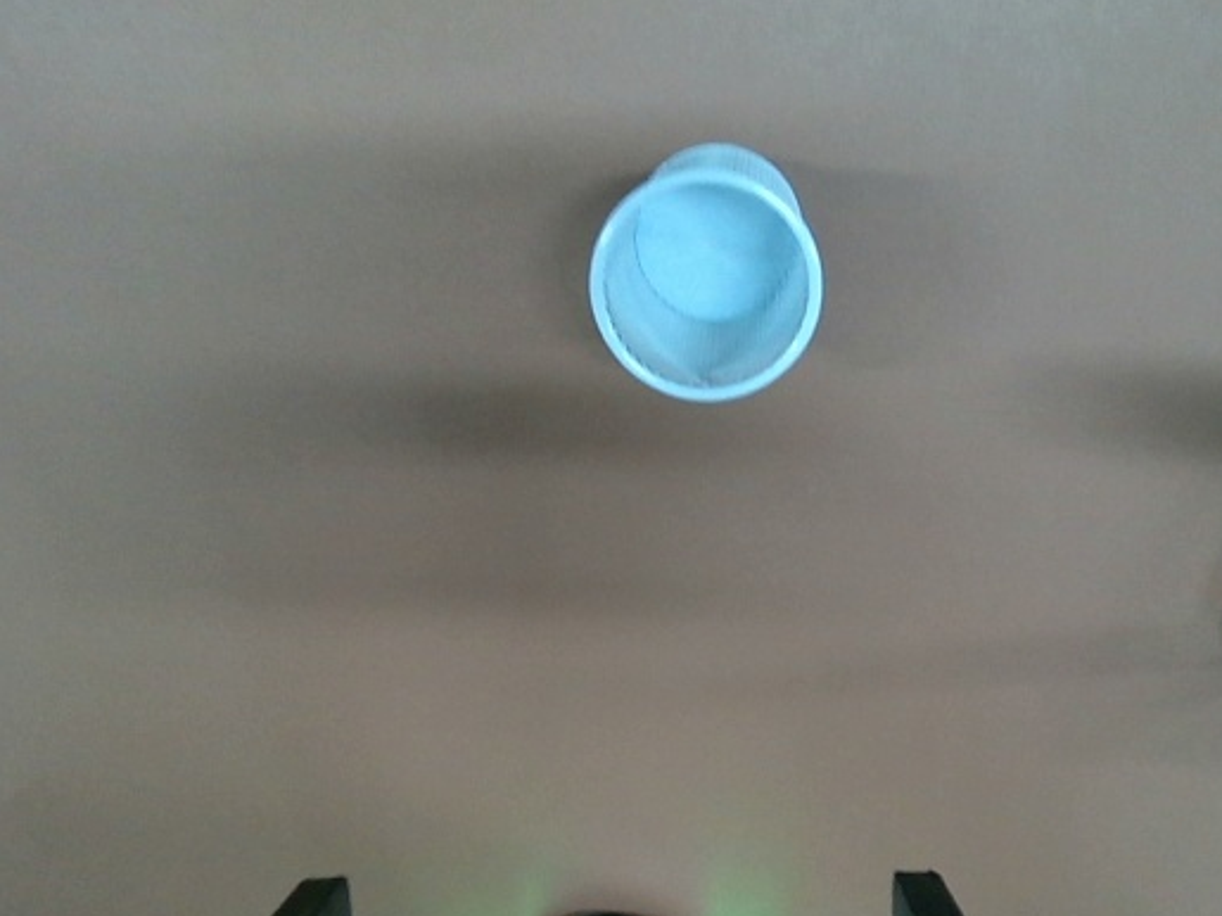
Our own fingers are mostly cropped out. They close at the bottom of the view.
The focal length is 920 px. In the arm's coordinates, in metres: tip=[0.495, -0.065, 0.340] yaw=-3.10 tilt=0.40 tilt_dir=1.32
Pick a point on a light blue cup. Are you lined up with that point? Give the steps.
Light blue cup: at (708, 264)
Going straight down, the gripper lands at: (733, 350)
Gap right in the picture ≈ -0.012 m
Gap up in the picture ≈ 0.044 m
Picture right, in the arm's axes = (cos(yaw), sin(yaw)) = (cos(-3.10), sin(-3.10)) = (-0.999, -0.042)
Picture up, in the arm's axes = (-sin(yaw), cos(yaw)) = (0.042, -0.999)
Move = gap right * picture right + gap up * picture up = -0.012 * (-0.999, -0.042) + 0.044 * (0.042, -0.999) = (0.014, -0.043) m
Goal = tip + move = (0.495, -0.065) + (0.014, -0.043) = (0.509, -0.108) m
Length of the move = sqrt(0.014^2 + (-0.043)^2) = 0.045 m
Lined up (within 0.02 m)? 0.045 >= 0.02, so no
